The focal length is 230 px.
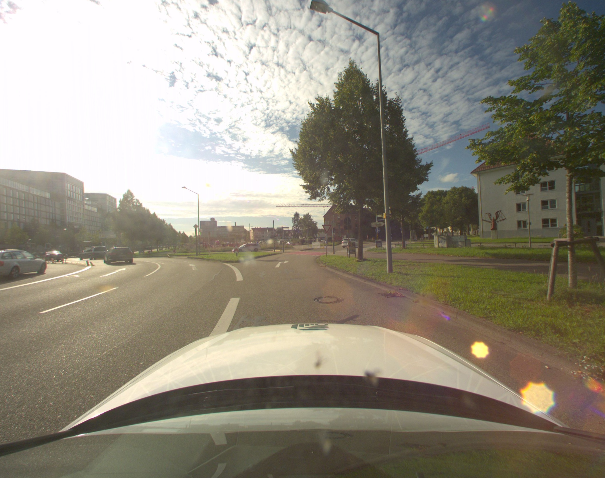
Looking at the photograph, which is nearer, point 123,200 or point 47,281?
point 47,281

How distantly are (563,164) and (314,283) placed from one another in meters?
6.69

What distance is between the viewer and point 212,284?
846 cm

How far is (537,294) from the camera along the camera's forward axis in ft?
15.1

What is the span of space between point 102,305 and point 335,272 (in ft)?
26.6

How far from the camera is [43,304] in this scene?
613 cm

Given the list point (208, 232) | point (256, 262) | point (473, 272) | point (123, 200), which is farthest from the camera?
point (123, 200)

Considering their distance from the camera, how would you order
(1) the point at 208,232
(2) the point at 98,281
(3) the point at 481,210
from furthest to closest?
1. (3) the point at 481,210
2. (1) the point at 208,232
3. (2) the point at 98,281

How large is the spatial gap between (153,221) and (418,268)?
199 feet

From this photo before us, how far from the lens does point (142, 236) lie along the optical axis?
51162 mm

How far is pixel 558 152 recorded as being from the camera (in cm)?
423

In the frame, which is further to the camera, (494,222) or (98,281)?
(494,222)

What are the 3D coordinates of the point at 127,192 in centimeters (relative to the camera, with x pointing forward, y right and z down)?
(5272, -4168, -1042)

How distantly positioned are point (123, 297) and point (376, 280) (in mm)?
7675

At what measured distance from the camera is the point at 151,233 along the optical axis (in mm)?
53394

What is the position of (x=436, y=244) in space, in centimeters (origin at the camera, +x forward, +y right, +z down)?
(2294, 1317, 68)

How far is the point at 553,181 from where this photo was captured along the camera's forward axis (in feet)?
116

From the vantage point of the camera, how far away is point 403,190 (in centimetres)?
1086

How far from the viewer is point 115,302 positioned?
6032 millimetres

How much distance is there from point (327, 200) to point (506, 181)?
12874 millimetres

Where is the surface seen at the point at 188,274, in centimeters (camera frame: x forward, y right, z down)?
(1157, -606, 184)

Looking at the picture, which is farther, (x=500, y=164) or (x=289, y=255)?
(x=289, y=255)

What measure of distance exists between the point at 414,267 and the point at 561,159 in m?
6.46
